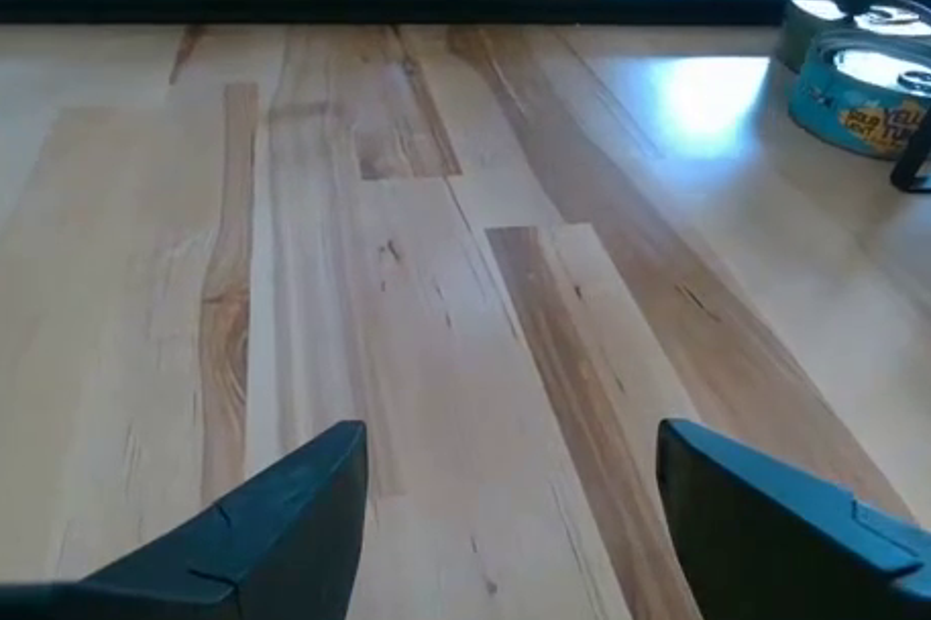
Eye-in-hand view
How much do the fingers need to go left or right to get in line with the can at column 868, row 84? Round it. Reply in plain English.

I need to move sideways to line up with the can at column 868, row 84, and the move is 0.19 meters right.

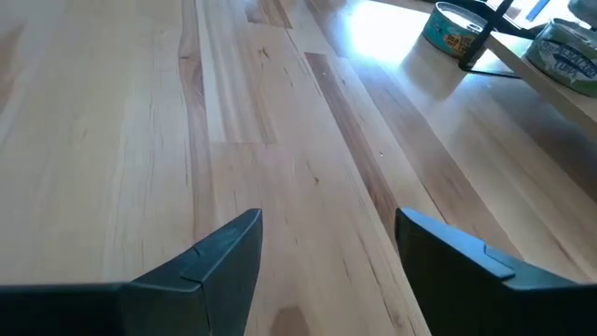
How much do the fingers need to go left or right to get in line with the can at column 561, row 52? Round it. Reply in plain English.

I need to move sideways to line up with the can at column 561, row 52, and the move is 0.22 meters right.

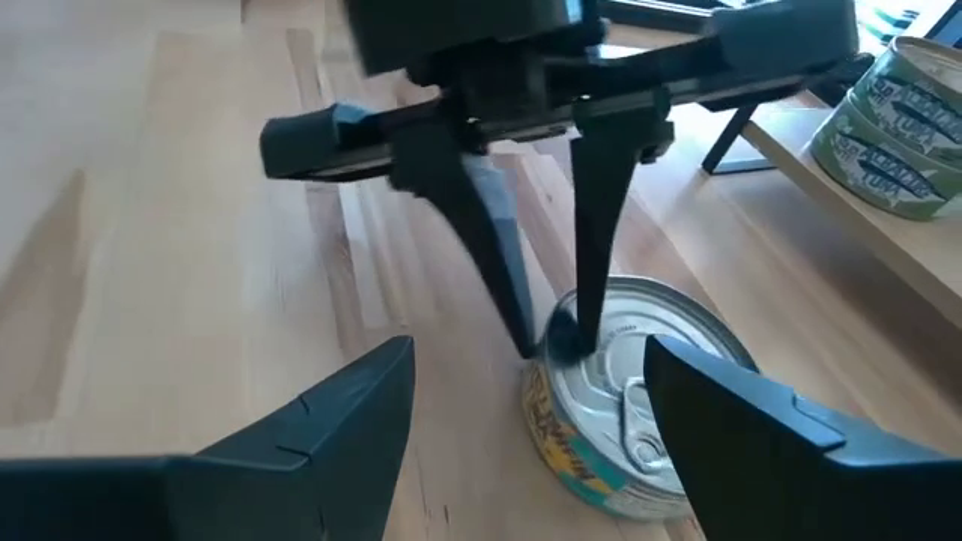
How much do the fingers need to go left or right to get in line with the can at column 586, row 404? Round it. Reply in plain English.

I need to move sideways to line up with the can at column 586, row 404, and the move is 0.02 meters right.

